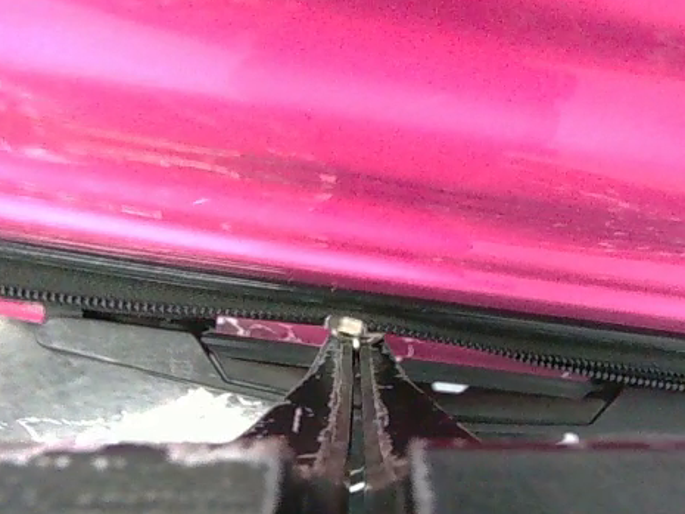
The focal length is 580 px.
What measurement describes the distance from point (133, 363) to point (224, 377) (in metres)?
0.026

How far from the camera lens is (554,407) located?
16.5 cm

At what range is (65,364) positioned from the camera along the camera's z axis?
0.774ft

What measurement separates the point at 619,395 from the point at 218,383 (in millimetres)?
117

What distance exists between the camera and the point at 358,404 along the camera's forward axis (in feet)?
0.332

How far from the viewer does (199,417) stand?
234mm

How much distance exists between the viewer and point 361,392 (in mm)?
104

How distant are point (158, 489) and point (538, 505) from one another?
0.022 m

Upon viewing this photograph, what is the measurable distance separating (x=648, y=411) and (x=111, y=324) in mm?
159

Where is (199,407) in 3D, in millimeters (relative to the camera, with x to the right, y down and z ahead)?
(-58, 61, 235)

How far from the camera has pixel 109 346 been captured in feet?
0.534

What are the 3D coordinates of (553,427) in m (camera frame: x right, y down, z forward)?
(0.062, 0.050, 0.166)

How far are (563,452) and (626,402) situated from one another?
0.505 feet

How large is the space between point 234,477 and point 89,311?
14.2 centimetres

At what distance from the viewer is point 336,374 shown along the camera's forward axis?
0.110m

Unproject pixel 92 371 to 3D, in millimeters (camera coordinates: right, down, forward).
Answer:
(-101, 47, 236)

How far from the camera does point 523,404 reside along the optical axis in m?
0.164

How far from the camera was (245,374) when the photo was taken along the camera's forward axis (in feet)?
0.541
